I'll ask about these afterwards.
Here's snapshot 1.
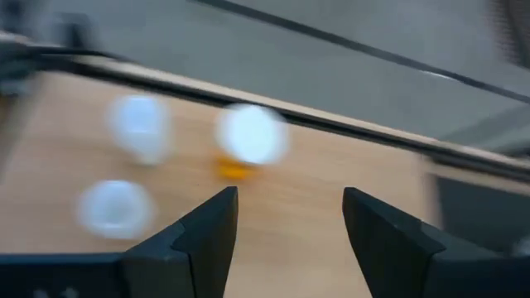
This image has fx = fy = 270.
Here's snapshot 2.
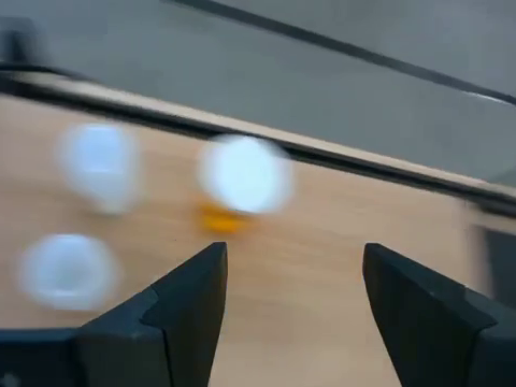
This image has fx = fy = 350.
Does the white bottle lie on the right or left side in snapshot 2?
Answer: Left
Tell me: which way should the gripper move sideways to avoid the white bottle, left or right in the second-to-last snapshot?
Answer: Right
